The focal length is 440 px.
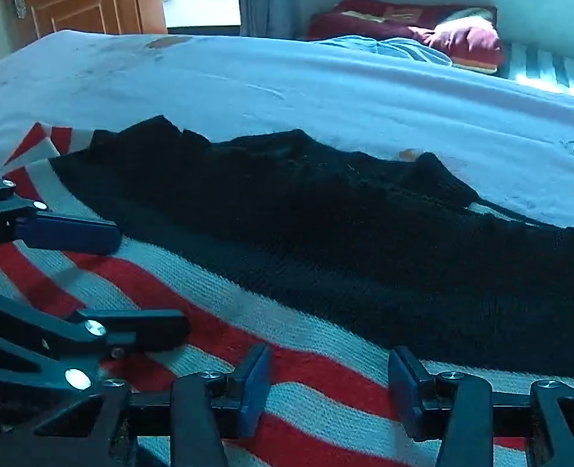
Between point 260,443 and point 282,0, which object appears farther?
point 282,0

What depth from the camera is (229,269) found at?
0.679 ft

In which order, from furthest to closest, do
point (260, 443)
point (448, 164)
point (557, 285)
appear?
point (448, 164) > point (557, 285) > point (260, 443)

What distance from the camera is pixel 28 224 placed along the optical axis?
0.612ft

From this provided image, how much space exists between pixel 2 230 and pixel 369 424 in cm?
18.1

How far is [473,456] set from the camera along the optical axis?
60 millimetres

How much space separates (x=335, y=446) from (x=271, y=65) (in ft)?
1.286

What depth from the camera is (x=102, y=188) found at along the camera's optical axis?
0.274 m

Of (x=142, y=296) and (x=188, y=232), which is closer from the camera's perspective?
(x=142, y=296)

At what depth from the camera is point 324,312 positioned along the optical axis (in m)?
0.182

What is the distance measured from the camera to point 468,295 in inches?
7.21

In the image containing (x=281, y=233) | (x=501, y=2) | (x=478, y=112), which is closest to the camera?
(x=281, y=233)

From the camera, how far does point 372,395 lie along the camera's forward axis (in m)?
0.151

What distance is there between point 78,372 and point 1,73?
2.160 feet

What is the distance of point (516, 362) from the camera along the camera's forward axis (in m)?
0.150

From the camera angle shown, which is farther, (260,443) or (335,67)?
(335,67)

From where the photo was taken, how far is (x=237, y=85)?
0.404 m

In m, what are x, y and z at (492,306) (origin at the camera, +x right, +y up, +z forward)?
(0.089, -0.032, 0.174)

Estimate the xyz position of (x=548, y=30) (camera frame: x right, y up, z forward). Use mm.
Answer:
(984, 801, 1347)

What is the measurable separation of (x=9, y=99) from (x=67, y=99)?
11.9 cm

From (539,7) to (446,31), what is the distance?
534 millimetres

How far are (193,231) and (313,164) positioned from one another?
8.8 centimetres

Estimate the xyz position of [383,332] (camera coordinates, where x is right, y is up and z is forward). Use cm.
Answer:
(3.9, -4.0, 17.2)
